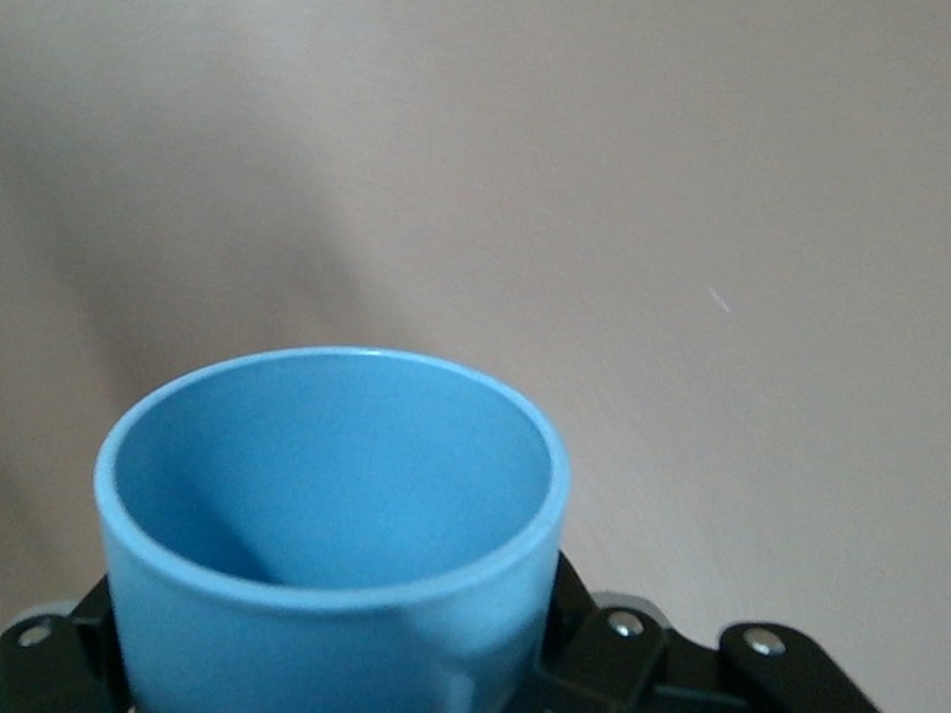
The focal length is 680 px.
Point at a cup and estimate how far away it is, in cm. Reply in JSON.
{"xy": [331, 518], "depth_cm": 15.7}
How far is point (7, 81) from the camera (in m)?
0.281
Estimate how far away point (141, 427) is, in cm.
12.4
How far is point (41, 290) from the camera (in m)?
0.280
